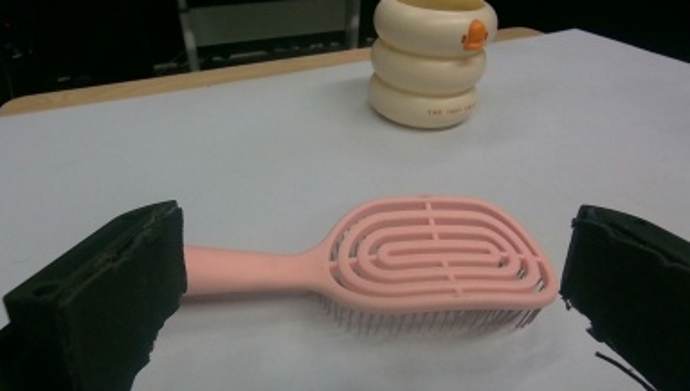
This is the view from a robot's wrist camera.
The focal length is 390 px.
<question>What's the distance from my viewpoint to the cup located at x=433, y=58 in mm?</question>
<answer>That's 317 mm.</answer>
<question>Can you tell how far the spot at pixel x=615, y=341 is from the camera in mm?</question>
<answer>It's about 78 mm away.</answer>
<question>How far is the cup located at x=433, y=58 located from the brush located at x=422, y=262 in mm?</question>
<answer>It's about 195 mm.</answer>
<question>How far from the camera would you say the brush located at x=422, y=262 is in mm?</question>
<answer>187 mm, roughly.</answer>
<question>I want to know how far the spot at pixel x=467, y=141 is from the spot at pixel x=27, y=269. (Unit: mm)</question>
<answer>Just about 327 mm.</answer>
<question>Nearer to camera: the spot at pixel x=335, y=289, or the spot at pixel x=308, y=87?</question>
<answer>The spot at pixel x=335, y=289 is nearer.</answer>
<question>quick check: the spot at pixel x=27, y=269 or the spot at pixel x=330, y=157 closer to cam?</question>
<answer>It's the spot at pixel x=27, y=269.</answer>
<question>Depth reading at the spot at pixel x=245, y=155 in mm?</question>
<answer>Close to 312 mm.</answer>
